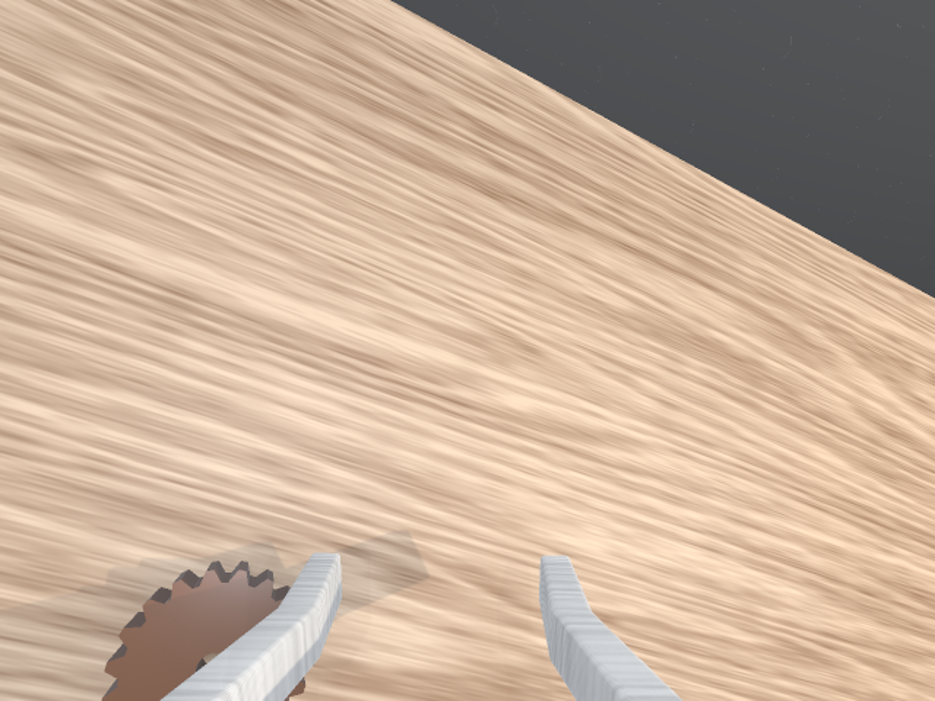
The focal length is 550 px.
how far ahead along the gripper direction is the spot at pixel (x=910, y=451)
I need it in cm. The spot at pixel (x=910, y=451) is 13.6 cm ahead.
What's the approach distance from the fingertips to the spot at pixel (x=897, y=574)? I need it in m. The spot at pixel (x=897, y=574): 0.101 m.
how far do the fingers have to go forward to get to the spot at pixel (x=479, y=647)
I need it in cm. Around 2.0 cm forward.
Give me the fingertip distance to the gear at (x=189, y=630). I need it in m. 0.076 m away.
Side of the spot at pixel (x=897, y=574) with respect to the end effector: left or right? Should be right.
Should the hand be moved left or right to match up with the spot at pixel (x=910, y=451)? For the spot at pixel (x=910, y=451), it's right.
